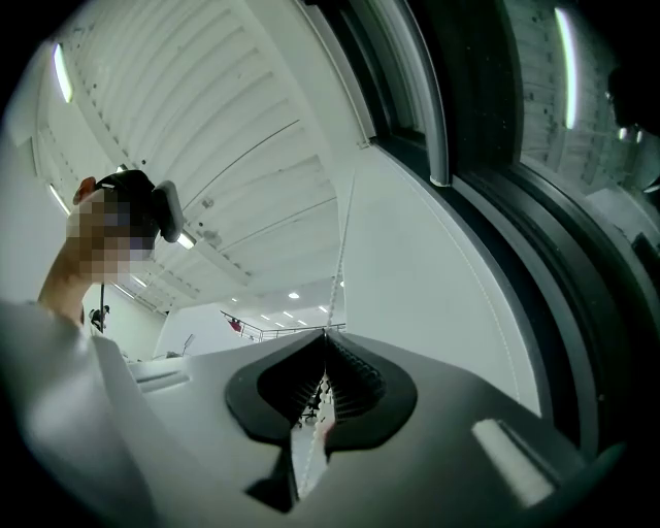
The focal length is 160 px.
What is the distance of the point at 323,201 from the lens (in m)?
1.397

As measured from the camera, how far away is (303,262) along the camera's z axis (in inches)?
78.37

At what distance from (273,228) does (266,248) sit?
343mm

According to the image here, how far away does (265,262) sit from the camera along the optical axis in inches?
81.15

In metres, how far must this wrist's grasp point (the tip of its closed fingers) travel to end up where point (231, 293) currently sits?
2.780

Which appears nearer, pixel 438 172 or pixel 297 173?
pixel 438 172

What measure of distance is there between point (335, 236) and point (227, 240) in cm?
135.2

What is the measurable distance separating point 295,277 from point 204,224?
4.268 feet

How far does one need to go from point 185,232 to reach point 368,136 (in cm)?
181.9

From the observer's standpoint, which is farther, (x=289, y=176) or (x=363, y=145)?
(x=289, y=176)

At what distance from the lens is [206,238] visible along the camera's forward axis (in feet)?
4.067

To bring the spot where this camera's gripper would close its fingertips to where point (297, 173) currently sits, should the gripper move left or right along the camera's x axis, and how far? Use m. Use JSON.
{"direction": "left", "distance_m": 0.260}

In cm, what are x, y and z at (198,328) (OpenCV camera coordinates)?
(-387.9, 208.7, 356.3)

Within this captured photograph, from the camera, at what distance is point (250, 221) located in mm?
1543

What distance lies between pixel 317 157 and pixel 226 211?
1098 mm

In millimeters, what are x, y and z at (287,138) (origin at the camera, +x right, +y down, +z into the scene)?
(-312, -882, 960)

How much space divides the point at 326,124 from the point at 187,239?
1.654 meters

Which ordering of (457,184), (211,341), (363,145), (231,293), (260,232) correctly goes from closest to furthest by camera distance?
1. (457,184)
2. (363,145)
3. (260,232)
4. (231,293)
5. (211,341)

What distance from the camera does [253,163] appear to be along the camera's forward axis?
109.4 centimetres

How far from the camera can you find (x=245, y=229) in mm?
1620

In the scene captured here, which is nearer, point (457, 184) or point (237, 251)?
point (457, 184)

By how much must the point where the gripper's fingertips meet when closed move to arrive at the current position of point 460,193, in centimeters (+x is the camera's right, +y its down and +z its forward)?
(25.0, -17.4, 11.9)

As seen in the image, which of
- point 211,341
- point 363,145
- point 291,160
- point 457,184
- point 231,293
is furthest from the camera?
point 211,341

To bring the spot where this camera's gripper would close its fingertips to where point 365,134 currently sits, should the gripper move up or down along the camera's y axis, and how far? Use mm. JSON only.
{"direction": "up", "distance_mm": 706}

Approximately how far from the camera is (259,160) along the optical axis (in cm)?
107.8

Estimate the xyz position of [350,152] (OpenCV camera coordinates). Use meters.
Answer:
(0.123, -0.631, 0.816)

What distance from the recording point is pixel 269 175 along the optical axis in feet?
3.919
